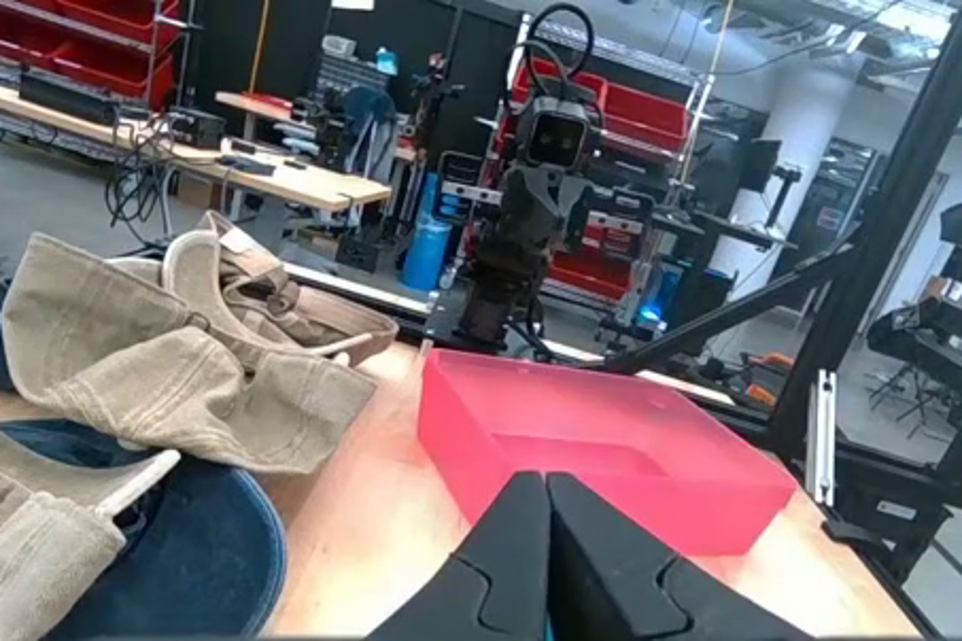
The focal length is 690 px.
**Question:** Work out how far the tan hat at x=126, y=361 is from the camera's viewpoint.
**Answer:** 0.372 meters

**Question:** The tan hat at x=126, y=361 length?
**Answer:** 0.183 meters

